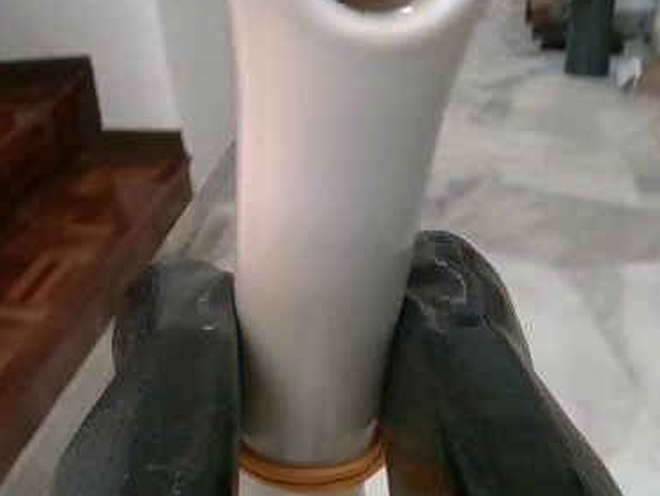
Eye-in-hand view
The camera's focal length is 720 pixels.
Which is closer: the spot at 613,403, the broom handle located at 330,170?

broom handle located at 330,170

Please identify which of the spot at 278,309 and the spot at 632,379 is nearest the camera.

spot at 278,309

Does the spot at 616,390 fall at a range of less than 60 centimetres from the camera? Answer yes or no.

no

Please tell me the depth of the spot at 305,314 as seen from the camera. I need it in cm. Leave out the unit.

7.8

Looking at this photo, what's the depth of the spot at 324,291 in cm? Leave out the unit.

7.7

